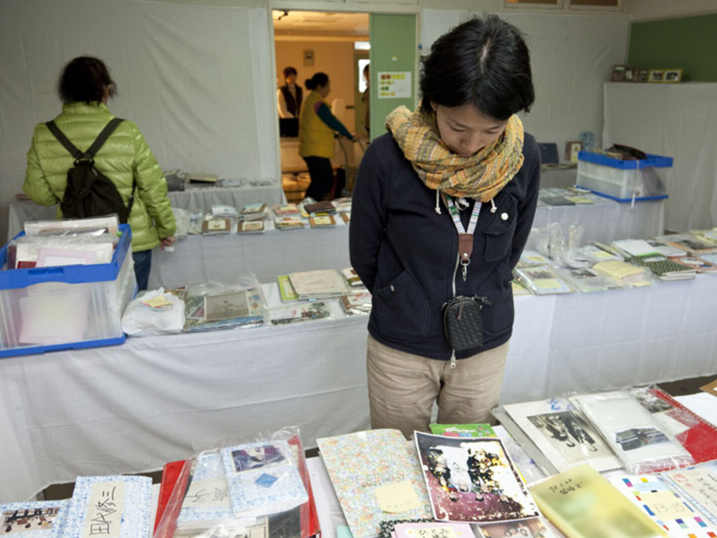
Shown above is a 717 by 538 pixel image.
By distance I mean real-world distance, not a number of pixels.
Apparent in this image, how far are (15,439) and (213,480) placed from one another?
44.9 inches

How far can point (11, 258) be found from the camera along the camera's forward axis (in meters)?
1.71

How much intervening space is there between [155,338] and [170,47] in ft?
11.7

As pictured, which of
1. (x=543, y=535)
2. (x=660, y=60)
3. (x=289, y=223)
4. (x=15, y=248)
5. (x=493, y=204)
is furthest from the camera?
(x=660, y=60)

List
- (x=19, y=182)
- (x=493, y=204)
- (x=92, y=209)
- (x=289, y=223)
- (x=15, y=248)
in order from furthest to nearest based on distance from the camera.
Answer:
(x=19, y=182), (x=289, y=223), (x=92, y=209), (x=15, y=248), (x=493, y=204)

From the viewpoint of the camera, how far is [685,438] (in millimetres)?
1227

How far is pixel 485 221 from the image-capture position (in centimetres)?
118

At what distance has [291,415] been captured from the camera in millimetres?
2074

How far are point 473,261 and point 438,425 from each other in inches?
15.5

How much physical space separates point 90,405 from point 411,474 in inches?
51.2

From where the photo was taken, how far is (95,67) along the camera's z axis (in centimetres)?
213

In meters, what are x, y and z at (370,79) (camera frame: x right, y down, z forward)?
(0.12, -1.92, 5.31)

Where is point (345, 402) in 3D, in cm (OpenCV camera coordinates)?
(-5, 53, 211)

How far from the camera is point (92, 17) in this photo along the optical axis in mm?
4306

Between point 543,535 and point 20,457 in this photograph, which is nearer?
point 543,535

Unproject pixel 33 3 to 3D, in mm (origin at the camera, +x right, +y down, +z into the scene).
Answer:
(-2559, -2092, 4159)

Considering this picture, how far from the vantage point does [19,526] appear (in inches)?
37.9

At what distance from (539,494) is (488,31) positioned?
0.90 m

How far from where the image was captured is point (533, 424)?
4.20 feet

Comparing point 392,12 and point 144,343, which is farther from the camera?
point 392,12

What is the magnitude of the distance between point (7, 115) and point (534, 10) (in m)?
5.06

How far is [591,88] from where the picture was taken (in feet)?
19.2

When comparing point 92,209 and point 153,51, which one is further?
point 153,51
